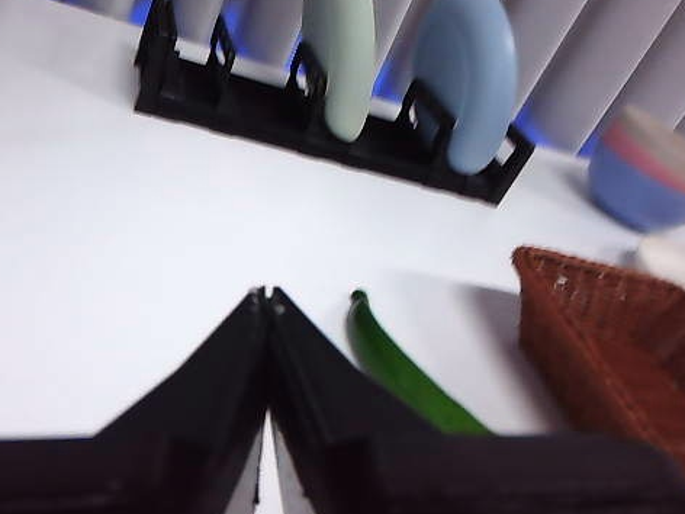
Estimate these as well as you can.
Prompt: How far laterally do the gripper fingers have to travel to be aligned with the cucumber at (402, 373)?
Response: Right by 7.8 cm

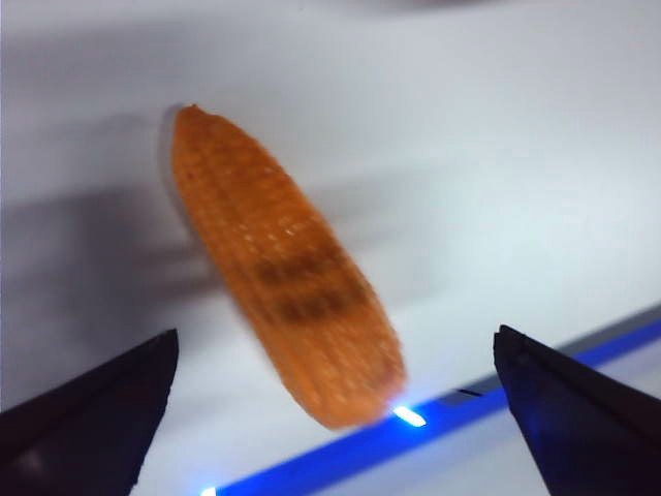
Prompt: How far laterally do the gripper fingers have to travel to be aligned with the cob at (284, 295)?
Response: Left by 1.8 cm

